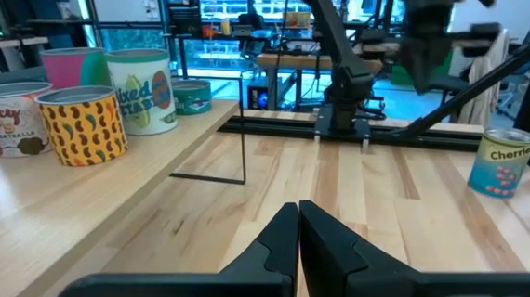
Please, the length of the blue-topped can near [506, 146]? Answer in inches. 4.3
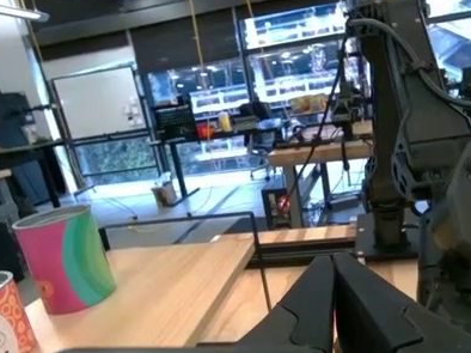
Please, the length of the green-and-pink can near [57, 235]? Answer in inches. 3.7
